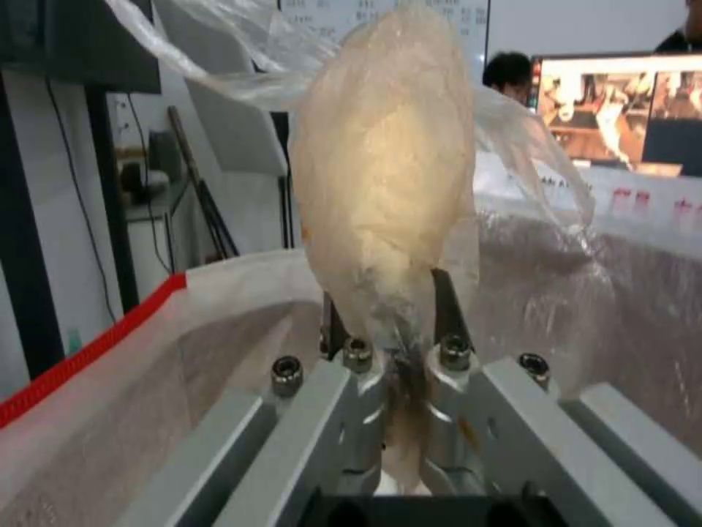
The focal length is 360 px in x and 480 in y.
In camera coordinates, the surface at (35, 288) has a depth of 595 mm.
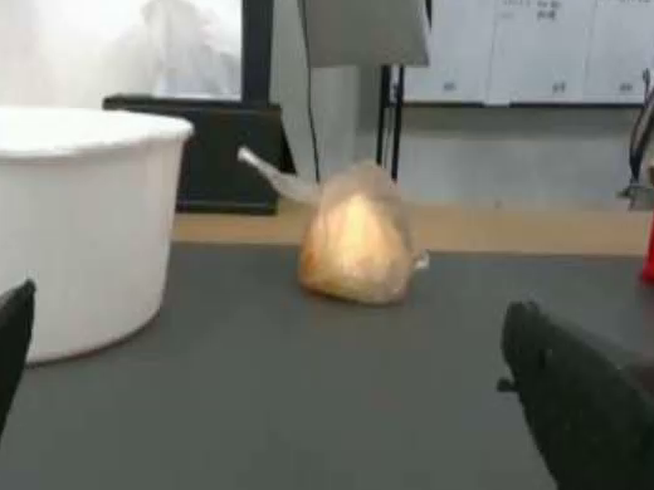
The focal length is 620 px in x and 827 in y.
In camera coordinates, the surface at (29, 239) has a depth of 285 mm.
